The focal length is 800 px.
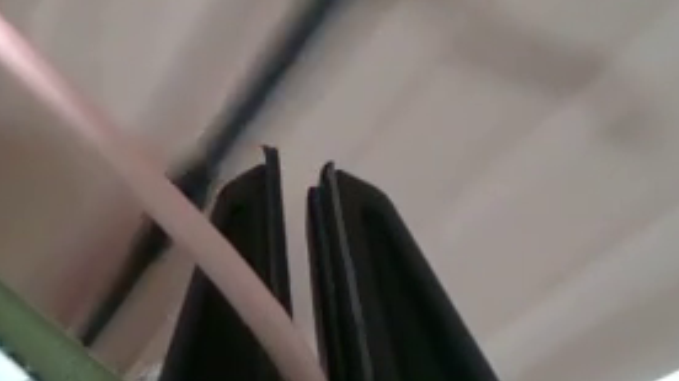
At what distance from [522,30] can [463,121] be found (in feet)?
0.360

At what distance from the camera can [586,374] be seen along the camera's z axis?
1.055 meters

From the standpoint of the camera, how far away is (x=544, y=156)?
809 mm

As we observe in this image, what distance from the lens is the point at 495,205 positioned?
2.844 feet

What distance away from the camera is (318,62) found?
705 millimetres

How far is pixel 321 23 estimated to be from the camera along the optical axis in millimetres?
672

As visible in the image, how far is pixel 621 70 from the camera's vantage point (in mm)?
730

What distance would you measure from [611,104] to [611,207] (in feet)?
0.430

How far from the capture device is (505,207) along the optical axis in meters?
0.865

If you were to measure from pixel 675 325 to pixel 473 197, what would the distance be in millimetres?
300

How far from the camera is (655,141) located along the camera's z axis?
0.782m

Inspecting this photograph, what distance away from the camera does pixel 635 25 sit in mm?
695

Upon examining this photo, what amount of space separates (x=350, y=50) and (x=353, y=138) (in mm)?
108

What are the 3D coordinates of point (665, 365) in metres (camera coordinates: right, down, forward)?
(0.393, 0.214, 1.005)

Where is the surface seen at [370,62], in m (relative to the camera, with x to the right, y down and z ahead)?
(0.025, -0.111, 0.711)

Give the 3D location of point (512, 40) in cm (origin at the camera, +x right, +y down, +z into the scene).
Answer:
(14.5, -12.7, 70.3)
